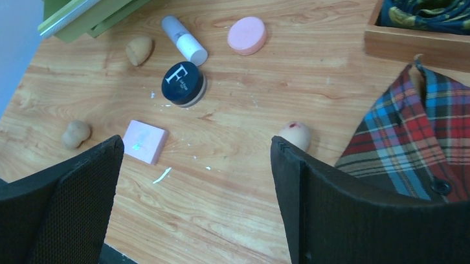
Query: Identify which of the white tube and the plaid cloth at column 414, row 153 is closer to the gripper's fingertips.
Result: plaid cloth
Query: For reaching the pink round disc, does the plaid cloth at column 414, row 153 go up or down in the picture?
Result: up
Query: in this photo, which way does the plaid cloth at column 414, row 153 have to slide to end up at the pink round disc: right or left?
Result: left
Query: would the pink round disc travel farther from the camera or closer to it on its way to the plaid cloth at column 414, row 153?
Result: closer
